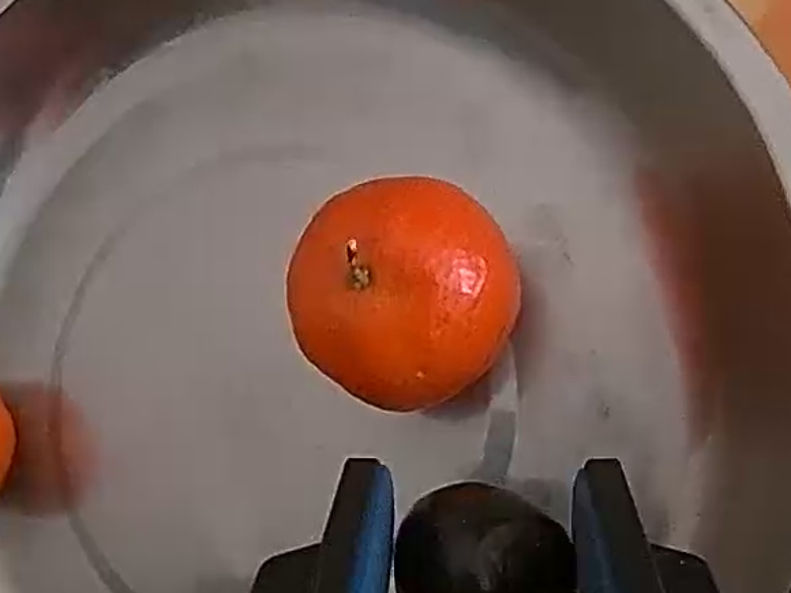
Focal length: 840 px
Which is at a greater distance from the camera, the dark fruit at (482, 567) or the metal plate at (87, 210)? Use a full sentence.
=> In terms of distance to the camera, between the dark fruit at (482, 567) and the metal plate at (87, 210) the larger belongs to the metal plate.
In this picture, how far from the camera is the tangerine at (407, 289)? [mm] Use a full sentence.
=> From the lens, the tangerine at (407, 289) is about 133 mm away.
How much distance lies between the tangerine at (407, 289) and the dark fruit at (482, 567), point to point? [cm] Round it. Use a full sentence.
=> From the tangerine at (407, 289) to the dark fruit at (482, 567) it is 5 cm.
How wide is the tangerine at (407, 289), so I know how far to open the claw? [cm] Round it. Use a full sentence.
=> Side to side, the width of the tangerine at (407, 289) is about 4 cm.
